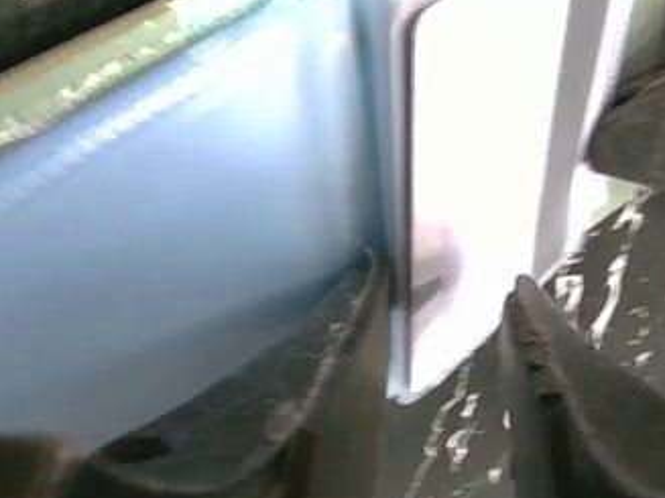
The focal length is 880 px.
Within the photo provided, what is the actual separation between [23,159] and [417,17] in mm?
52

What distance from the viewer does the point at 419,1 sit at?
0.12 m

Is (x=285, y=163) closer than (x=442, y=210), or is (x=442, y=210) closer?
(x=285, y=163)

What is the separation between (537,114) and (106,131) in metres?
0.08

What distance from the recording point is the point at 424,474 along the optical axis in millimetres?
223

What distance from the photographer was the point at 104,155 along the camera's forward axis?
106 millimetres

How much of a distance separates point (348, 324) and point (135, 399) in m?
0.04

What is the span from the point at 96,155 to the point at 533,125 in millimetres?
77

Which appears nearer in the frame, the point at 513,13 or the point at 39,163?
the point at 39,163

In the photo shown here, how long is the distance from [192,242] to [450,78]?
43 mm

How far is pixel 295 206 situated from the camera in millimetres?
129

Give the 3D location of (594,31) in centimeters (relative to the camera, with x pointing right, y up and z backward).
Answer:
(4.6, 3.8, -14.9)

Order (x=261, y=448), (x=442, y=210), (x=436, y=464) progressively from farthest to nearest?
(x=436, y=464) > (x=442, y=210) > (x=261, y=448)

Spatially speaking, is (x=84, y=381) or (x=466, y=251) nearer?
(x=84, y=381)

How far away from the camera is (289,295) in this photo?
0.14m

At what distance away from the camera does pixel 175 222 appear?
0.386 ft

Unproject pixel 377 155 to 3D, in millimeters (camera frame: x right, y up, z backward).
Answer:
(7, 14, -134)

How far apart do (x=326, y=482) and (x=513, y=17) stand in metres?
0.08

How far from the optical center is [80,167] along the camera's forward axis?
105mm

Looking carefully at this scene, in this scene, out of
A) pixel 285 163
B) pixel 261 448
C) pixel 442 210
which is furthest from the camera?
pixel 442 210

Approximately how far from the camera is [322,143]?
0.411 feet

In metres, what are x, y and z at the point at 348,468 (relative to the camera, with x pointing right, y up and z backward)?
(0.002, -0.025, -0.103)

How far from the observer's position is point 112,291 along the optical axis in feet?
0.39
